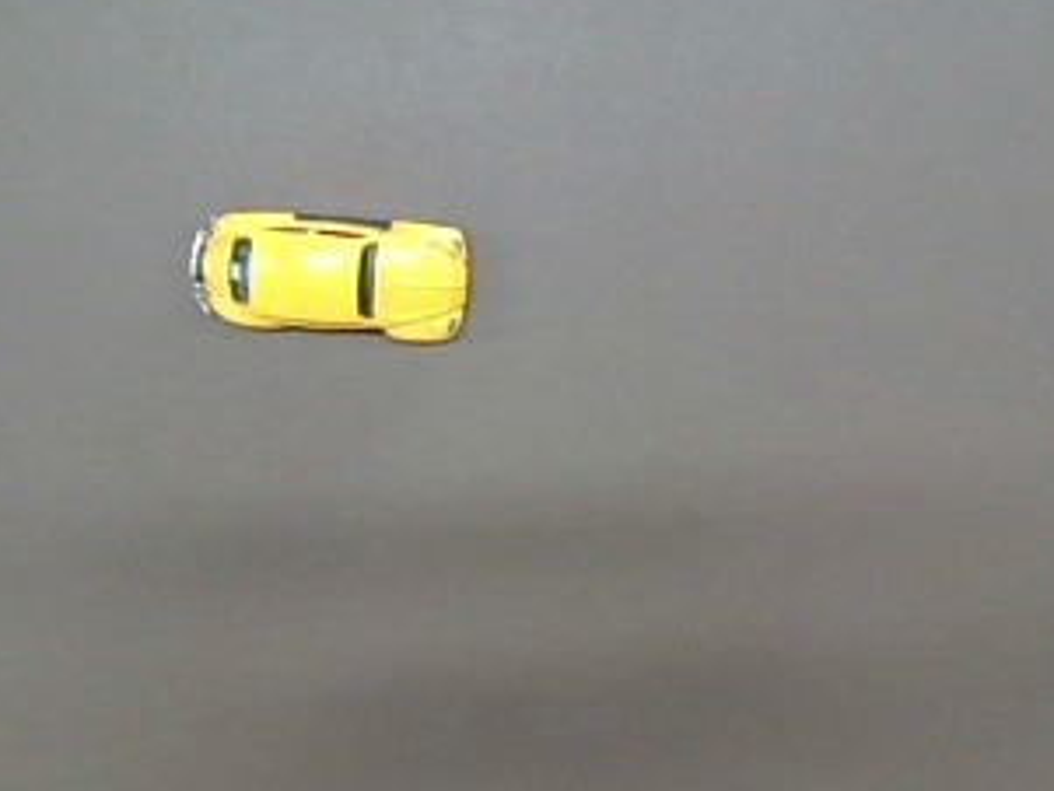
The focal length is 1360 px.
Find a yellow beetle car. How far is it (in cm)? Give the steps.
Location: (271, 271)
Opposite edges: (190, 264), (465, 285)
Apparent span = sqrt((465 - 190)**2 + (285 - 264)**2) = 276 px
True span ~ 11.2 cm
Depth = focal length * true span / apparent span = 1360 * 11.2 / 276 = 55.2 cm
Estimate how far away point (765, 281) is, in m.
0.564
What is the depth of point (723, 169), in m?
0.554
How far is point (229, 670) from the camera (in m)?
0.595
